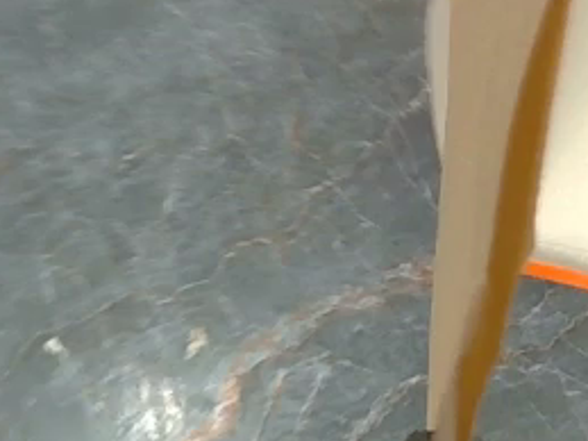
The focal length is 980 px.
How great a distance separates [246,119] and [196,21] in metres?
0.034

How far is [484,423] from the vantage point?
0.289 m

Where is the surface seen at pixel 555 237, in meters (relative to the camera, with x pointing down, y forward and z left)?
(0.005, 0.278, -0.076)

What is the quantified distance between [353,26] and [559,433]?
138mm

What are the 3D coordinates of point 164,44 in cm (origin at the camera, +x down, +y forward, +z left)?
(-5.4, 32.4, 3.8)

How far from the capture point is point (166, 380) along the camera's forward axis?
0.319 metres

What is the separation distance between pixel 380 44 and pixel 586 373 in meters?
0.117

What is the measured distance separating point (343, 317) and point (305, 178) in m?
0.044

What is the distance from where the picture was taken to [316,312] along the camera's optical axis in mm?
306

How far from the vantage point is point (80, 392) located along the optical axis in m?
0.327

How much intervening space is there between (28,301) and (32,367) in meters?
0.021

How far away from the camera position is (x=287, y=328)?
30.8 centimetres

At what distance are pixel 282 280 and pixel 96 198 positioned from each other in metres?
0.066

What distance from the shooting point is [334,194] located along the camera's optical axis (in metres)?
0.306

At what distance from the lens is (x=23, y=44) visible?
1.106ft

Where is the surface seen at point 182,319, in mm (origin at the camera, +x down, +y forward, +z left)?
(32, 318, 34)

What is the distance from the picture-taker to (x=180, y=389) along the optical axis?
1.042 ft

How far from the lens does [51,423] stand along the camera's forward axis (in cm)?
33.0
